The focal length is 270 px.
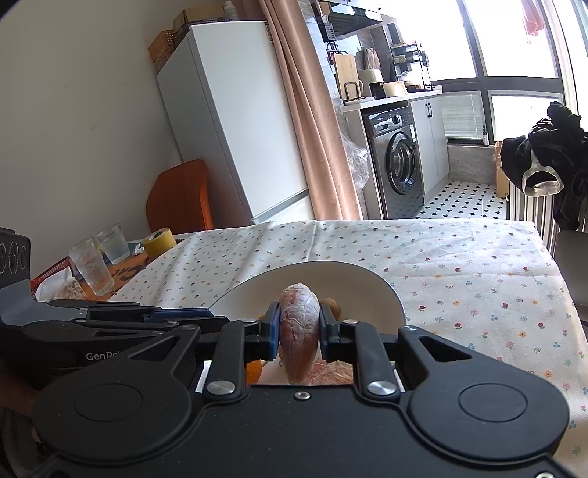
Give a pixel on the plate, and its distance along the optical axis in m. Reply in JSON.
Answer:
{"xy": [368, 289], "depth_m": 0.259}

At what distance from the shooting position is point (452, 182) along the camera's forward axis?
231.5cm

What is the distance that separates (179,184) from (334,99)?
86.2 cm

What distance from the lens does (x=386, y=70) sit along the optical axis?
7.387 ft

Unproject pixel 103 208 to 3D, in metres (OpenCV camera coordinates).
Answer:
(-0.999, -0.172, 1.104)

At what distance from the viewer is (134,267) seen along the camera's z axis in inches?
23.19

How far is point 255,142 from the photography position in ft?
3.465

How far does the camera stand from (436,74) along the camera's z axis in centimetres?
204.4

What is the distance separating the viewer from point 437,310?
0.794 ft

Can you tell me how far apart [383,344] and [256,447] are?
59 mm

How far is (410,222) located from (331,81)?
113.5 cm

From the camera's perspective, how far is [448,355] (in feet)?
0.232

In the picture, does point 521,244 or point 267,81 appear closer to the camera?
point 521,244

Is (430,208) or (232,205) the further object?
(430,208)

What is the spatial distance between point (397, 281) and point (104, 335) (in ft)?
0.947

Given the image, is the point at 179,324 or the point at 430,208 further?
the point at 430,208

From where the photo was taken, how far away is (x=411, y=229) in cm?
39.9

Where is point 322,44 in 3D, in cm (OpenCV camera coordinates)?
(10.2, -101.6, 113.4)
